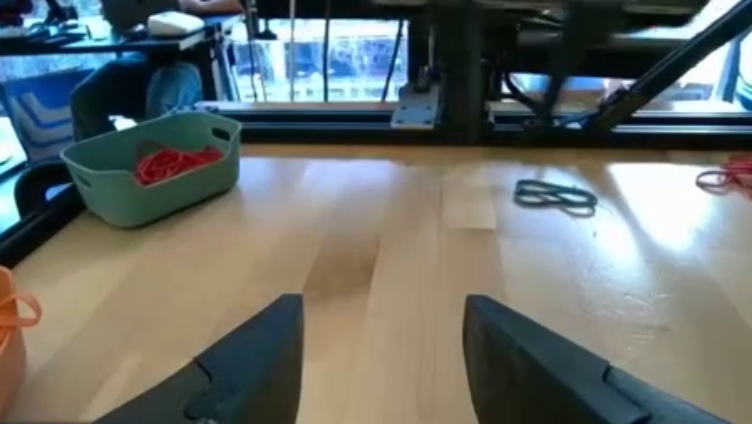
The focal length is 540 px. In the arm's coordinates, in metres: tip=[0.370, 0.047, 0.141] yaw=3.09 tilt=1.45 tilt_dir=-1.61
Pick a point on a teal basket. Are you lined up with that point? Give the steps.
Teal basket: pixel (129, 203)
Spot straight below the gripper: below the picture
Error right in the picture ≈ -0.192 m
Error up in the picture ≈ 0.318 m
Picture right, in the arm's axes = (cos(yaw), sin(yaw)) = (cos(3.09), sin(3.09)) = (-0.999, 0.052)
Picture up, in the arm's axes = (-sin(yaw), cos(yaw)) = (-0.052, -0.999)
Move = error right * picture right + error up * picture up = -0.192 * (-0.999, 0.052) + 0.318 * (-0.052, -0.999) = (0.175, -0.328) m
New position = tip + move = (0.370, 0.047) + (0.175, -0.328) = (0.545, -0.281) m
Length of the move = sqrt(0.175^2 + (-0.328)^2) = 0.372 m
Lined up (within 0.02 m)? 0.372 >= 0.02, so no
